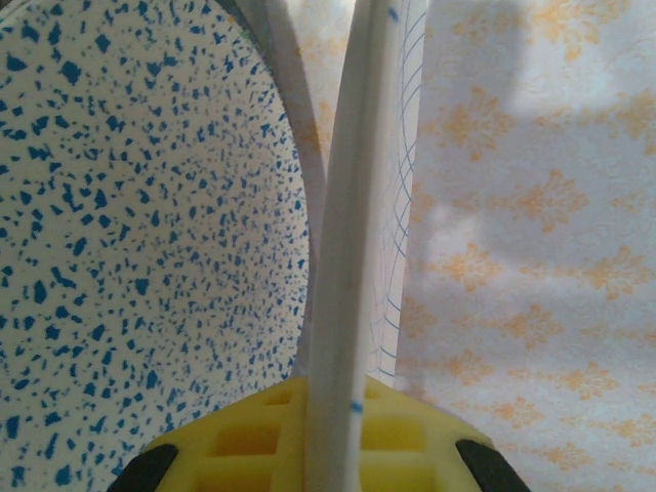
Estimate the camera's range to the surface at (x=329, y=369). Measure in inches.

2.6 inches

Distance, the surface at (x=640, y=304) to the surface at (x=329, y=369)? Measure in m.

0.420 metres

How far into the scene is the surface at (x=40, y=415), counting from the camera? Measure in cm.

12.6 centimetres

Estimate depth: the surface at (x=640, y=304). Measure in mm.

367 millimetres

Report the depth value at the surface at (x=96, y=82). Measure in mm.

140 millimetres

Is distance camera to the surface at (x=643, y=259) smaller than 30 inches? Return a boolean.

true

